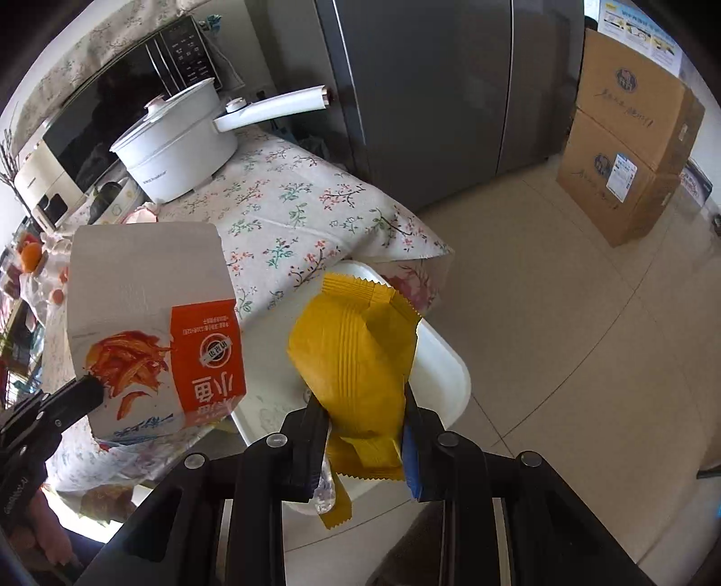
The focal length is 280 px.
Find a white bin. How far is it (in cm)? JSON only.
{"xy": [439, 375], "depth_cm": 29.9}
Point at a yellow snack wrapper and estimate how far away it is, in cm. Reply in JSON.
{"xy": [351, 345], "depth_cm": 9.6}
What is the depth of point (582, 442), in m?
0.392
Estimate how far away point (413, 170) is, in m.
0.528
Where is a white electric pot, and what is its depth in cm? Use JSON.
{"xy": [174, 149], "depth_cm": 31.6}
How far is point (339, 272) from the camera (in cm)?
31.6
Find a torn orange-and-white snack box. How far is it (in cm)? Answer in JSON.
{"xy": [174, 383], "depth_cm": 14.2}
